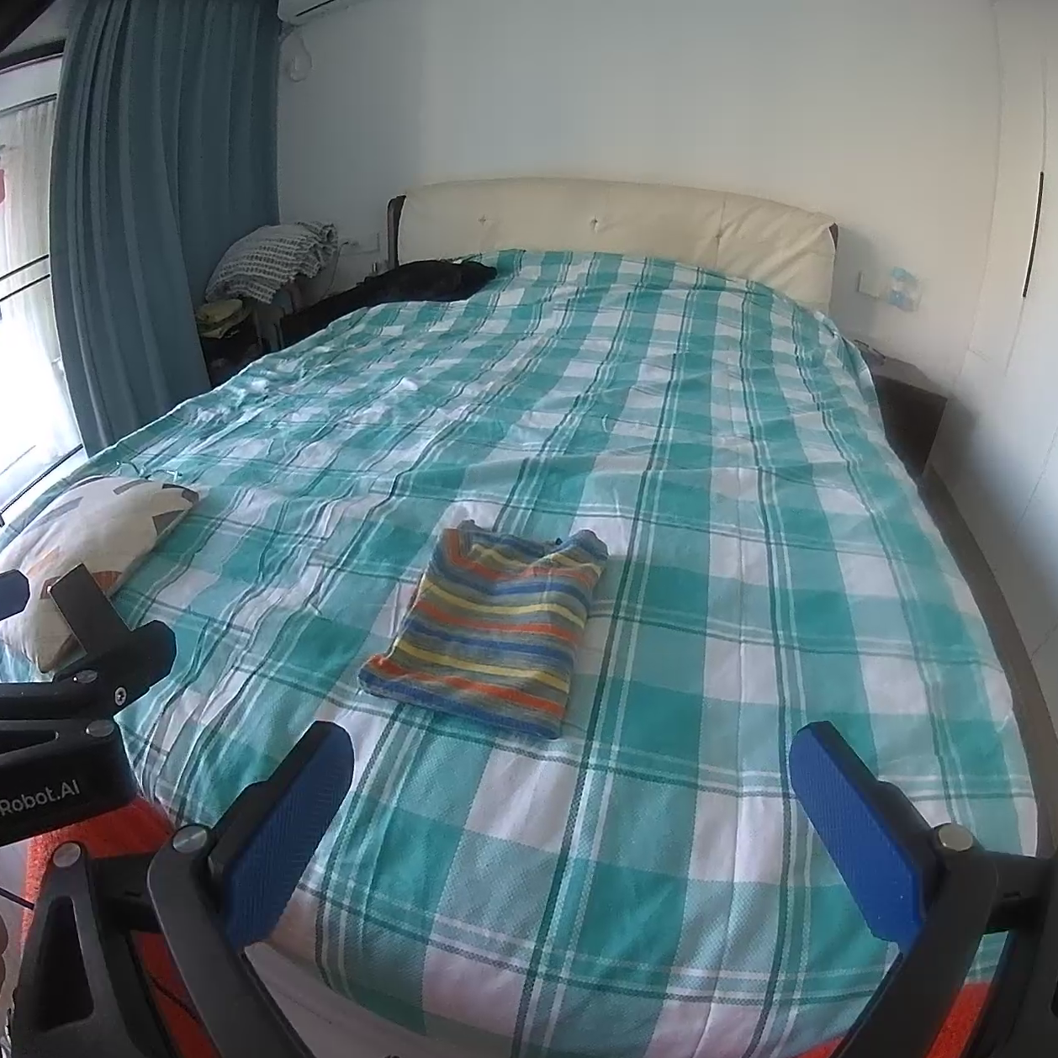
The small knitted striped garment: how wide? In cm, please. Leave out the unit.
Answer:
16.5
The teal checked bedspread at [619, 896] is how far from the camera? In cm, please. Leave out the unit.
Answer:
31.2
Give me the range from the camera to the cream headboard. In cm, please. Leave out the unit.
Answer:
133.2
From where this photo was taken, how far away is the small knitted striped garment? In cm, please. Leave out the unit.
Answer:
49.5
